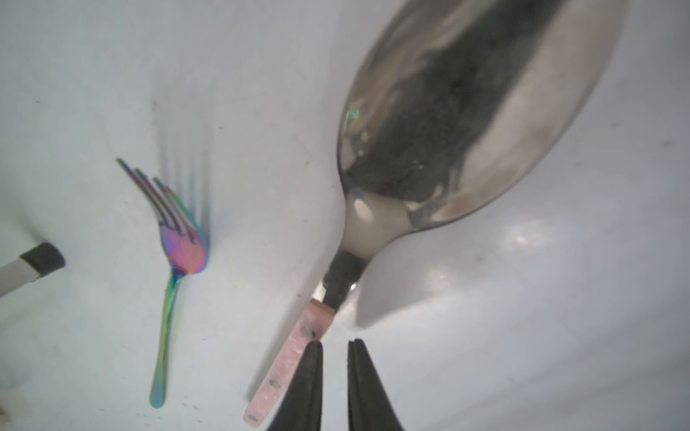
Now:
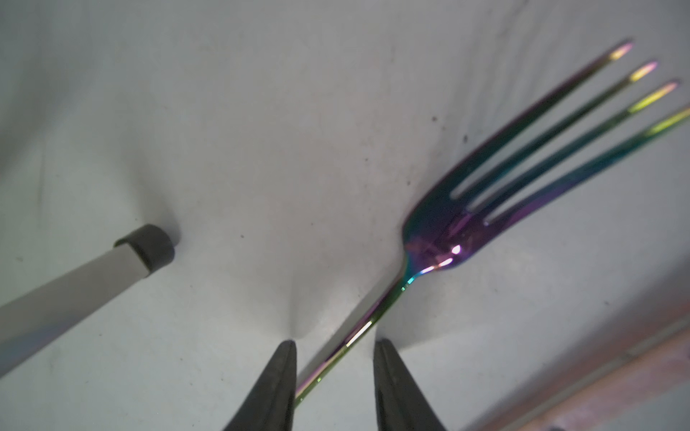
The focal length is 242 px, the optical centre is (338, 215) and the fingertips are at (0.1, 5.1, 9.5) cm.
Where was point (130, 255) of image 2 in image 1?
[23, 264]
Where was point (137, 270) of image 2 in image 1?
[28, 274]
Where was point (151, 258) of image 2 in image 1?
[40, 265]
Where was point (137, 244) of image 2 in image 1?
[28, 257]
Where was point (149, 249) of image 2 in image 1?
[38, 260]
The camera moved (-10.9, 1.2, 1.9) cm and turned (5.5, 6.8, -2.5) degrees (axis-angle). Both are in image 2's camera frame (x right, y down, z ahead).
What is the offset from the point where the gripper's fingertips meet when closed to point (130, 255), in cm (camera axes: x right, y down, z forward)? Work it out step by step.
Match in image 1: (23, 264)
Lens distortion: small
Corrected for the turn = (23, 264) rotated by (-5.5, -6.8, 2.5) degrees = (-82, 283)
Parallax in x = -82 - 130 = -212 px
Pixels from centre = -82 - 338 = -420 px
Depth = (focal length * move right - pixels from centre * move ahead) / parallax = (242 * (-10.9) - (-420) * 1.9) / (-212) = (-2637.8 - (-798)) / (-212) = -1839.8 / (-212) = 8.7 cm
Right of the camera = (x - centre x) * depth / focal length = (130 - 338) * 8.7 / 242 = -7.5 cm
Down from the camera = (y - centre y) * depth / focal length = (255 - 215) * 8.7 / 242 = 1.4 cm
From the fingertips = (right, down, depth) - fingertips = (-7.5, 1.4, 8.7) - (0.1, 5.1, 9.5) = (-7.6, -3.7, -0.8) cm
Is that point where the fingertips would close? no
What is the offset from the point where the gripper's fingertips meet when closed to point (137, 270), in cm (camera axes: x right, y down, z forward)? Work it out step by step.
Match in image 1: (28, 274)
Lens distortion: small
Corrected for the turn = (28, 274) rotated by (-5.5, -6.8, 2.5) degrees = (-77, 296)
Parallax in x = -77 - 137 = -214 px
Pixels from centre = -77 - 338 = -415 px
Depth = (focal length * move right - pixels from centre * move ahead) / parallax = (242 * (-10.9) - (-415) * 1.9) / (-214) = (-2637.8 - (-788.5)) / (-214) = -1849.3 / (-214) = 8.6 cm
Right of the camera ~ -7.2 cm
Down from the camera ~ 1.8 cm
From the fingertips = (right, down, depth) - fingertips = (-7.2, 1.8, 8.6) - (0.1, 5.1, 9.5) = (-7.3, -3.3, -0.9) cm
Is that point where the fingertips would close? no
